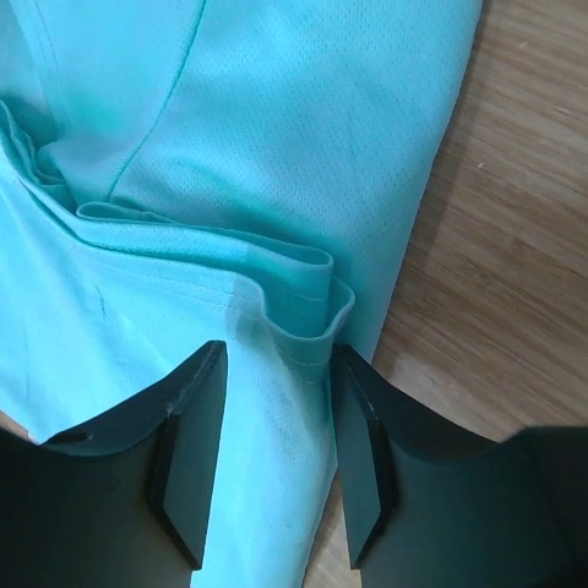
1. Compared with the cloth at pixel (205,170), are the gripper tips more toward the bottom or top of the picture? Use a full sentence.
The gripper tips are closer to the bottom edge than the cloth at pixel (205,170).
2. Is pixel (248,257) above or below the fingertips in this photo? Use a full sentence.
In the photo, pixel (248,257) is above the fingertips.
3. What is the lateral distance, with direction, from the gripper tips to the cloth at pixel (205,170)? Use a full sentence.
The side-to-side move that centers the gripper on the cloth is 23mm to the left.
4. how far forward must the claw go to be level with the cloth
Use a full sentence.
Along the gripper's pointing direction, the cloth lies ahead of the fingertips by 45mm.
